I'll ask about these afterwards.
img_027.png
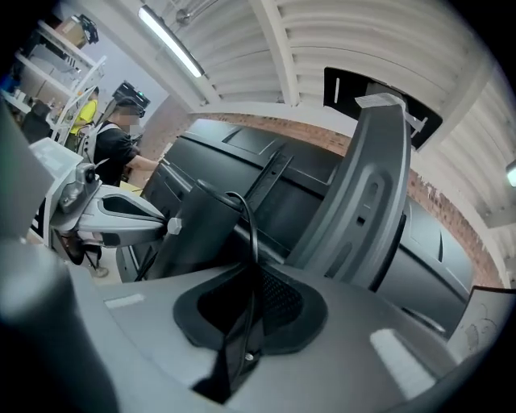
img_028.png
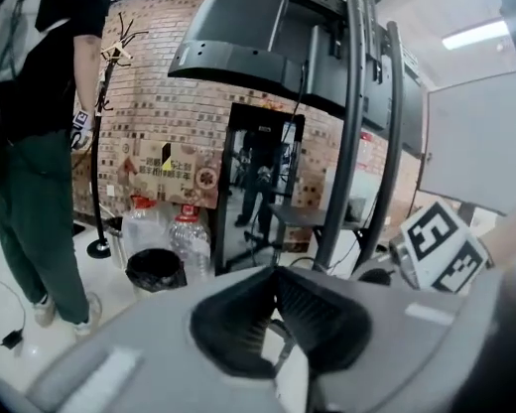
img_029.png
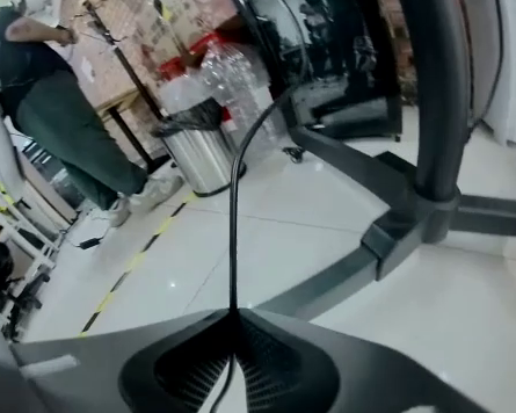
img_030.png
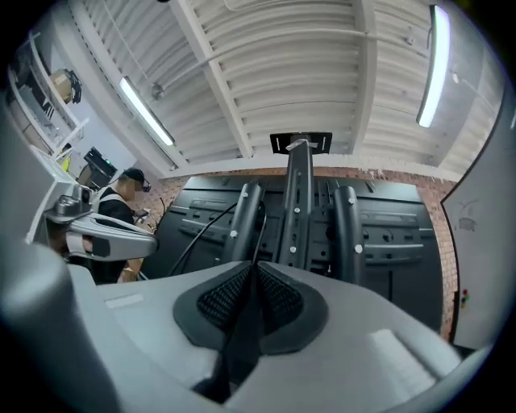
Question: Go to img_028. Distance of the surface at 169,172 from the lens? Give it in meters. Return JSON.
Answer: {"value_m": 0.661}

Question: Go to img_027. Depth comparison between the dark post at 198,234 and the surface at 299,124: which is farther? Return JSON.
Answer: {"value": "surface at 299,124"}

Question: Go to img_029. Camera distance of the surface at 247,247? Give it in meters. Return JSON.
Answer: {"value_m": 0.372}

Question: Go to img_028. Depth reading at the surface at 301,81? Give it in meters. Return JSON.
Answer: {"value_m": 0.344}

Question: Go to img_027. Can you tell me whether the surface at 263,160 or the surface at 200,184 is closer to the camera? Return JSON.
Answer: {"value": "surface at 200,184"}

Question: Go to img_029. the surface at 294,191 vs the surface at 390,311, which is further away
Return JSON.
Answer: {"value": "surface at 294,191"}

